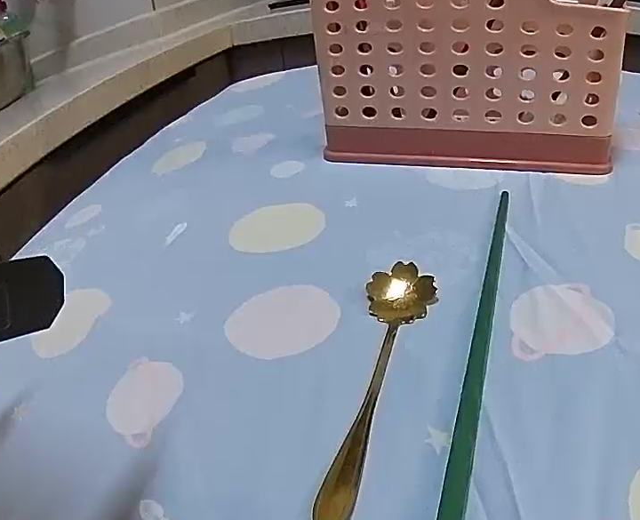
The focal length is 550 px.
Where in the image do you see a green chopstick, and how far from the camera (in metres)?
(468, 423), 0.162 metres

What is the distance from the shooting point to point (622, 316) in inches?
7.59

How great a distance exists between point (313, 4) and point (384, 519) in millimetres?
291

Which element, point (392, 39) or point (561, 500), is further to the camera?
point (392, 39)

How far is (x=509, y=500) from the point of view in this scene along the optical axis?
0.137 m

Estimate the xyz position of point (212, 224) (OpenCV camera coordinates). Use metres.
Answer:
(-0.063, -0.022, 0.318)

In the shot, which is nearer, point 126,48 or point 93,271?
point 93,271

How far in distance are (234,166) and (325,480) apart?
27.8 centimetres

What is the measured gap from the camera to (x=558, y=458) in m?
0.145

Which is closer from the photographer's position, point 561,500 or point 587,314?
point 561,500

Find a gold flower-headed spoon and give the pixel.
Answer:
(369, 396)

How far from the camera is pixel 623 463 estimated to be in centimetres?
13.8

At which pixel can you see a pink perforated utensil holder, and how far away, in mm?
(467, 68), 303 mm

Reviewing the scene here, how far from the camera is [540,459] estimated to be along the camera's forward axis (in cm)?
14.6

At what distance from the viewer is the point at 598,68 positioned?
10.80 inches

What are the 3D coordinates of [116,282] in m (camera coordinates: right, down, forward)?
(-0.111, 0.006, 0.288)

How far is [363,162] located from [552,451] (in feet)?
0.795

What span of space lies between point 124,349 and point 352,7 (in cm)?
22.2

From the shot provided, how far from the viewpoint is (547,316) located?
0.656ft

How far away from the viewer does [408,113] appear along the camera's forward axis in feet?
1.075
